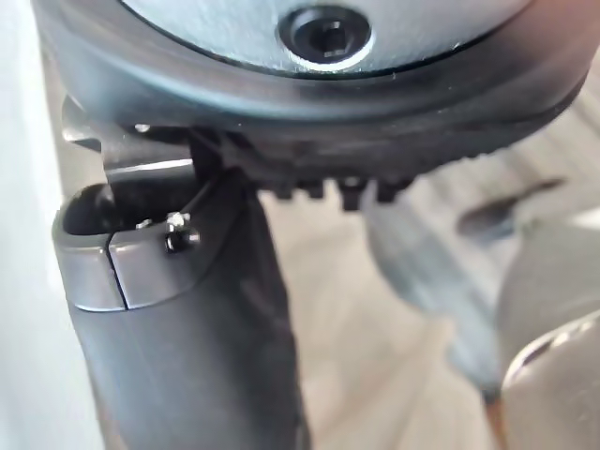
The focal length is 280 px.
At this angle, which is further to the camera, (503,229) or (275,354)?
(503,229)

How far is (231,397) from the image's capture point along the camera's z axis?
6.1 centimetres

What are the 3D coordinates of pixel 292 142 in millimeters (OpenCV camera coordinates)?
(-3, -19, 62)

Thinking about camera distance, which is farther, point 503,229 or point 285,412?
point 503,229

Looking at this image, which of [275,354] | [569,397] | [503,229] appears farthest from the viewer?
[503,229]

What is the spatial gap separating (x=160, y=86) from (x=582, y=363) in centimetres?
19.9

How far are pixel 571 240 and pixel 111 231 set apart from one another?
0.20 m

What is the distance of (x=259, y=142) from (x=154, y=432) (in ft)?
0.22

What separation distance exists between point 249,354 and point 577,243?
0.17 m

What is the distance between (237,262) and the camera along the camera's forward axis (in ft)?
0.20

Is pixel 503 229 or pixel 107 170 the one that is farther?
pixel 503 229

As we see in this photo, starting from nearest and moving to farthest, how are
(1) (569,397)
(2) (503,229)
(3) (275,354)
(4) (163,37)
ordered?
(4) (163,37)
(3) (275,354)
(1) (569,397)
(2) (503,229)

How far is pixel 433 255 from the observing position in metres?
0.57

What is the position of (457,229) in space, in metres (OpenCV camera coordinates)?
(0.293, 0.000, 0.546)

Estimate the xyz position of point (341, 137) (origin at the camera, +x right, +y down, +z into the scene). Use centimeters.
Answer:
(0.8, -2.0, 6.0)

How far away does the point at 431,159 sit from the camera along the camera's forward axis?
0.07m

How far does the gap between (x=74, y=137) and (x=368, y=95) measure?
6.1cm

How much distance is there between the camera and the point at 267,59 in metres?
0.05

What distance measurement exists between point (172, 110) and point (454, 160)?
6.3 cm

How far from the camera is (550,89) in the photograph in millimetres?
56

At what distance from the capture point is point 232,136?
6.0cm

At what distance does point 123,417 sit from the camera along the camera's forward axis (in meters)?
0.06

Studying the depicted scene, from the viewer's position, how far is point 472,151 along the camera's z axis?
2.60 inches
